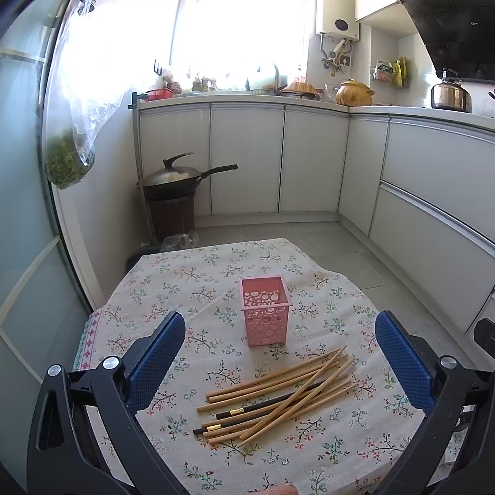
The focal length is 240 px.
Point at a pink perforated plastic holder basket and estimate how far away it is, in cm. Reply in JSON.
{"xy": [263, 323], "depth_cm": 35.8}
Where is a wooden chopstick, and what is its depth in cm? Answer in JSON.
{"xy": [322, 401], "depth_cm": 29.2}
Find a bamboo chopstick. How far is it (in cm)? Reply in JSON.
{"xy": [293, 368], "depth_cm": 34.4}
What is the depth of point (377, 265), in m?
1.129
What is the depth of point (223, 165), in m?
1.208
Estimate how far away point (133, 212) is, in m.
0.992
